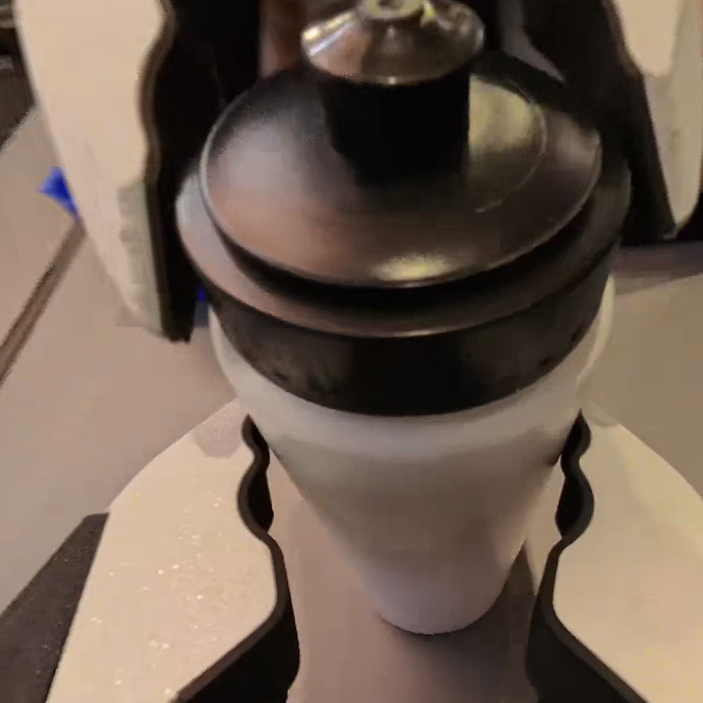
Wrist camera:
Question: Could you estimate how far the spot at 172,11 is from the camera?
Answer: Maybe 9.1 centimetres.

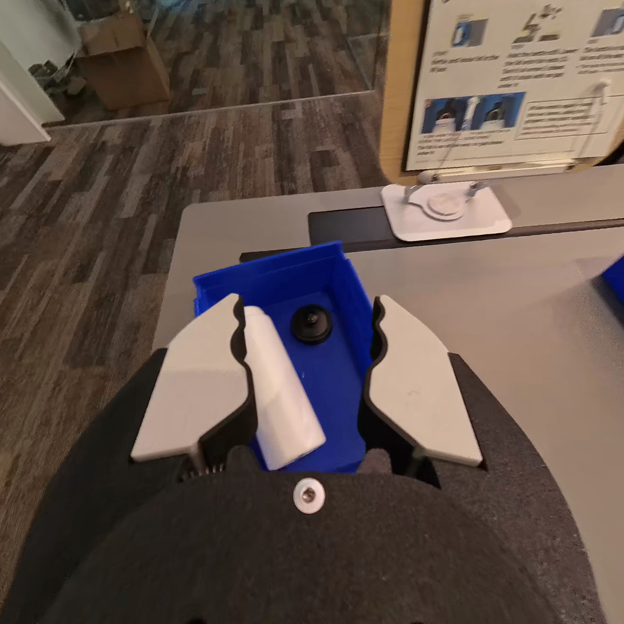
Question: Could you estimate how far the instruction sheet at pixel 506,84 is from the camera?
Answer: Maybe 32.1 centimetres.

